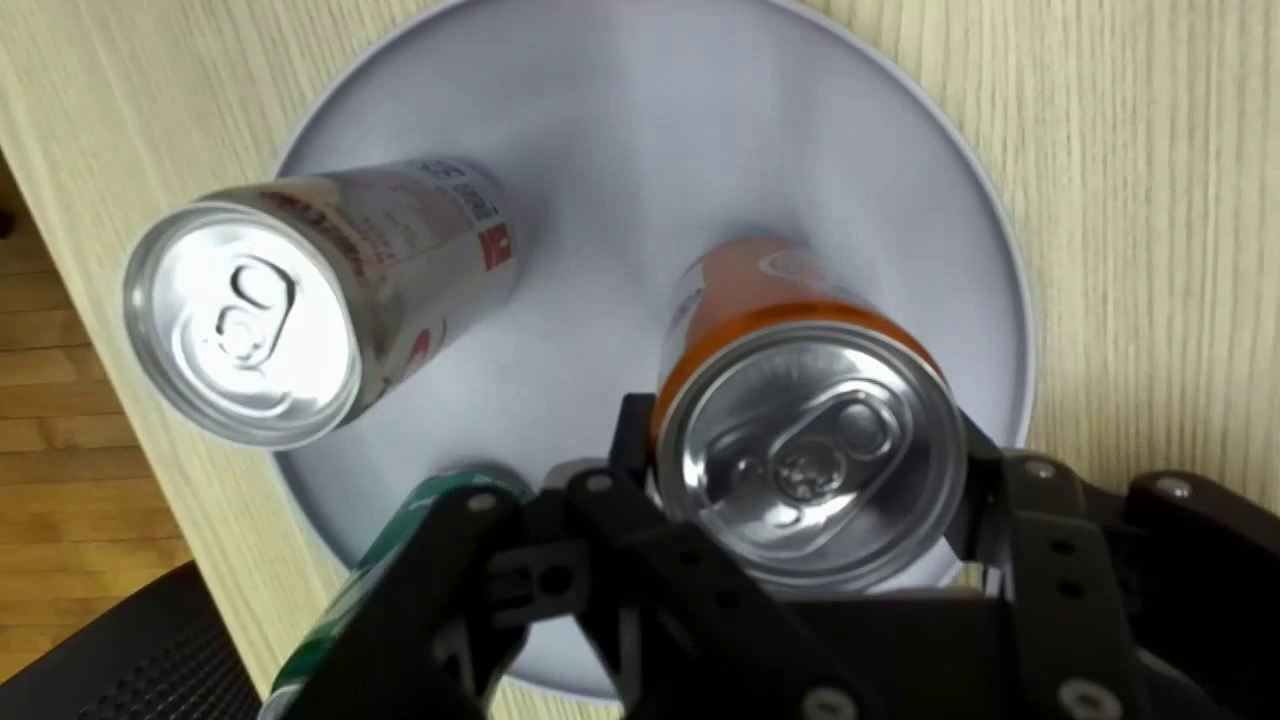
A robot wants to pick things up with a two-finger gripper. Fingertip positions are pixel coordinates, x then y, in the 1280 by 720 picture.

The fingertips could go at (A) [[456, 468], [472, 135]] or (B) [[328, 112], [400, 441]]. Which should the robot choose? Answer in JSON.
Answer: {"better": "B", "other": "slips"}

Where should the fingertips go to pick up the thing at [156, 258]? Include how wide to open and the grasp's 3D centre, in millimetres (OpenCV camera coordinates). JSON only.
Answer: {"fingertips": [[235, 141], [403, 428]], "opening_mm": 78, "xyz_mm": [-78, -14, 178]}

